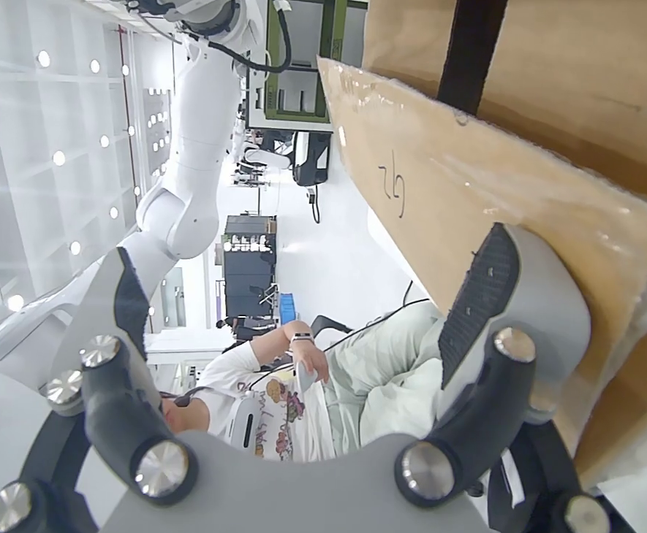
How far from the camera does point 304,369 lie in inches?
40.07

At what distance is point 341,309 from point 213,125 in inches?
107.10

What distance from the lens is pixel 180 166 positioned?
17.75 inches

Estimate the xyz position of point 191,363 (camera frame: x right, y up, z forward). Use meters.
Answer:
(-2.180, -1.579, 5.764)

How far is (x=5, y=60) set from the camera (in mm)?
3995

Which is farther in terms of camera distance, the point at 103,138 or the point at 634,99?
the point at 103,138

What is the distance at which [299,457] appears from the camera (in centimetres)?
96.2

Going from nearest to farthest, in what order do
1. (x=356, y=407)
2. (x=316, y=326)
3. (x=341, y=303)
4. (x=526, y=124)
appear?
1. (x=526, y=124)
2. (x=356, y=407)
3. (x=316, y=326)
4. (x=341, y=303)

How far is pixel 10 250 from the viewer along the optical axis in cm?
449.2

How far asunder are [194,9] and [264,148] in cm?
353.0

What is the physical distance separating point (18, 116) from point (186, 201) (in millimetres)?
5916

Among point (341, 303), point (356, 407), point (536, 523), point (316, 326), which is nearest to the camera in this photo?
point (536, 523)

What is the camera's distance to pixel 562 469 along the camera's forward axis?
73 mm

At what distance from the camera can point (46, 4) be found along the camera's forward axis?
436.1 centimetres

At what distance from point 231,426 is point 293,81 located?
1657mm

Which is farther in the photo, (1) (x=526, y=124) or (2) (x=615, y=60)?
(1) (x=526, y=124)

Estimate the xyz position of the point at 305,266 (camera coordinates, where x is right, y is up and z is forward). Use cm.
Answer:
(-24.7, 0.3, 423.8)

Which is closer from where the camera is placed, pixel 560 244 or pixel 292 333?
pixel 560 244

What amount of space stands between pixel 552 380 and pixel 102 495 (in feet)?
1.204

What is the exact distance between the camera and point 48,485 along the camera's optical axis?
0.067 metres

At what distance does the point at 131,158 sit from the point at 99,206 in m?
1.198

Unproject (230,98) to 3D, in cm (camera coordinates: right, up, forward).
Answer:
(-12.0, 21.1, 41.6)

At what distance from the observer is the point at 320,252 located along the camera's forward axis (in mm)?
3627
